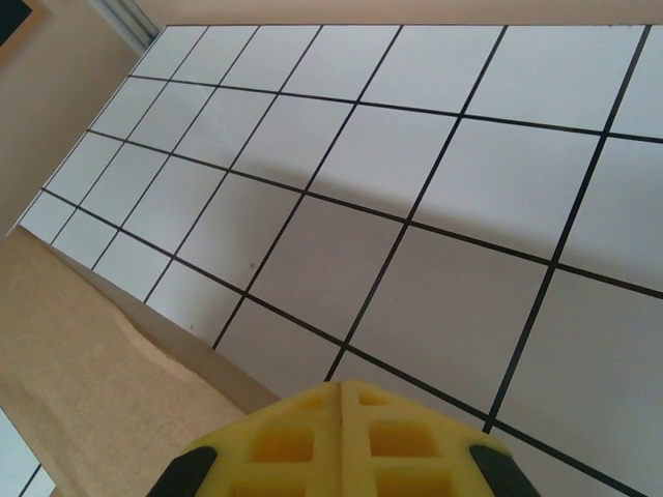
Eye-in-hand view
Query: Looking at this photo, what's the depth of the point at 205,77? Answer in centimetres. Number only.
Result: 50
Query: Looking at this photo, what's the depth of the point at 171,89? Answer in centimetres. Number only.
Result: 52
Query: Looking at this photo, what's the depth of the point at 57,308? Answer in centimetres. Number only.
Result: 17
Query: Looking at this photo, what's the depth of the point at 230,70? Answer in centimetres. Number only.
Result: 48
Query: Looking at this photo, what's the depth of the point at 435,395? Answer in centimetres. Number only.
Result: 24
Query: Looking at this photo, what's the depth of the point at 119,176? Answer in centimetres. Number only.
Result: 48
